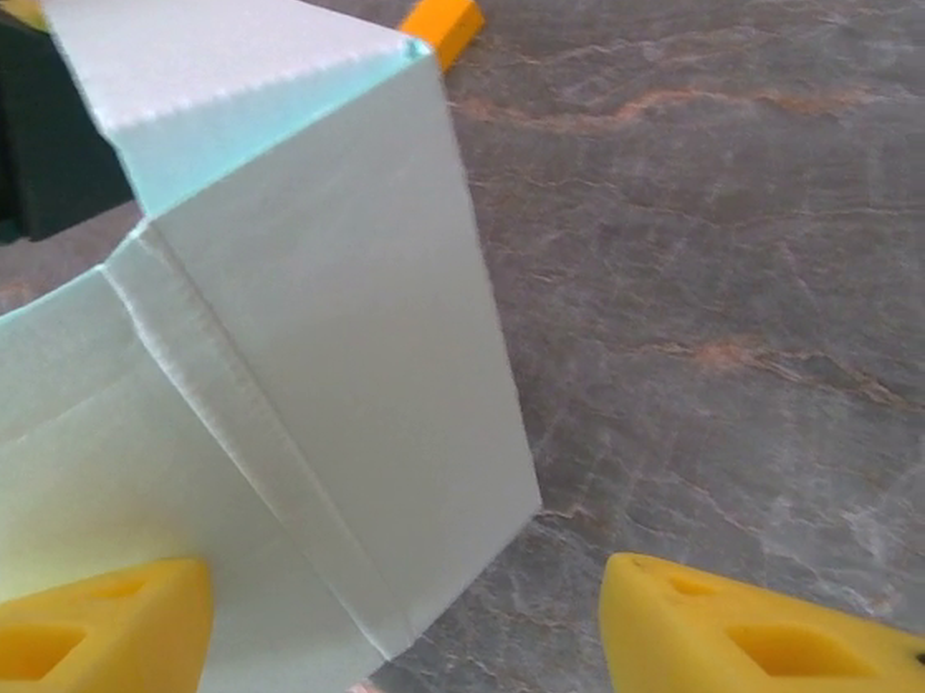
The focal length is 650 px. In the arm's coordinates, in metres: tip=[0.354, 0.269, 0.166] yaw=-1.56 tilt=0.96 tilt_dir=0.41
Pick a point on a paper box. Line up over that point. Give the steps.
Paper box: at (272, 394)
Spot straight below the gripper: (621, 602)
Error right in the image ≈ -0.009 m
Error up in the image ≈ 0.023 m
Image right, in the arm's axes = (cos(yaw), sin(yaw)) = (cos(-1.56), sin(-1.56)) = (0.011, -1.000)
Image up, in the arm's axes = (-sin(yaw), cos(yaw)) = (1.000, 0.011)
Move = error right × image right + error up × image up = -0.009 × (0.011, -1.000) + 0.023 × (1.000, 0.011) = (0.023, 0.009) m
Target = tip + move = (0.354, 0.269) + (0.023, 0.009) = (0.377, 0.278) m
Distance to move = √(0.023² + 0.009²) = 0.025 m
Lined up already (within 0.02 m)? 0.025 ≥ 0.02, so no
